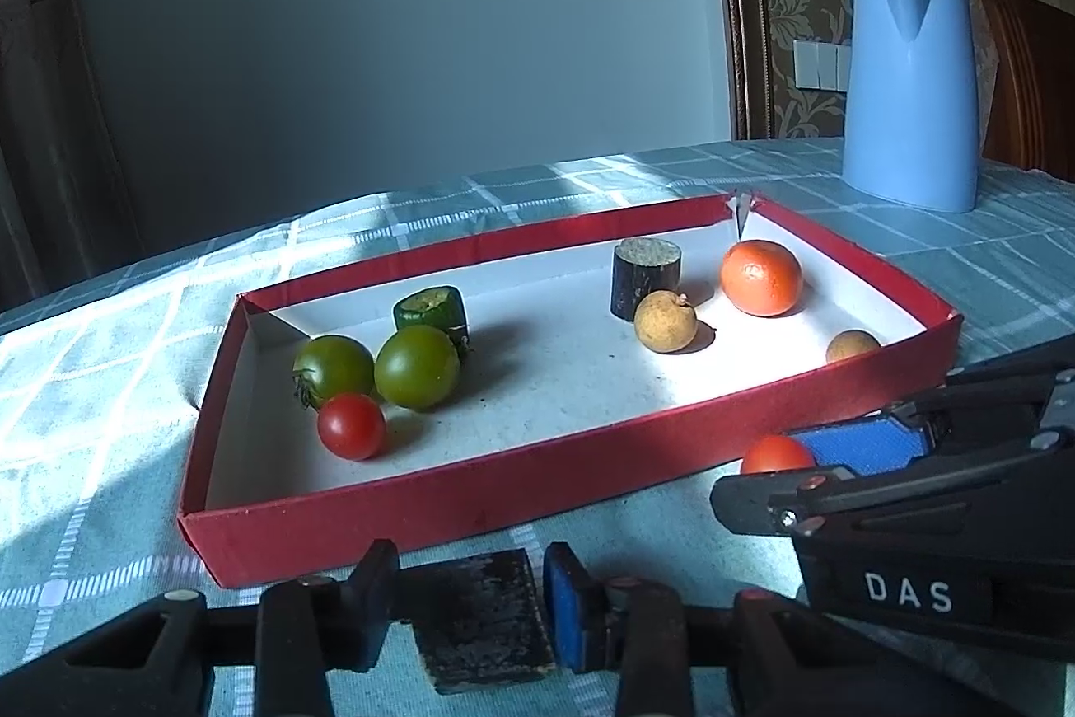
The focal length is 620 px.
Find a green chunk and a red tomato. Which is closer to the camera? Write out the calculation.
Green chunk: pixel (429, 309), depth ≈ 26.2 cm
Red tomato: pixel (351, 425), depth ≈ 22.2 cm
Depths: 22.2 < 26.2
Closer: red tomato
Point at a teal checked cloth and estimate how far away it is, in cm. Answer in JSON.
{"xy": [39, 461], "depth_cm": 26.5}
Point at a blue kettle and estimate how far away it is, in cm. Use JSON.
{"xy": [910, 85], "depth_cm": 38.9}
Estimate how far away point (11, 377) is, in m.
0.36
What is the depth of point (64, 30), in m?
0.87
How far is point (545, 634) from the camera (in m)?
0.13
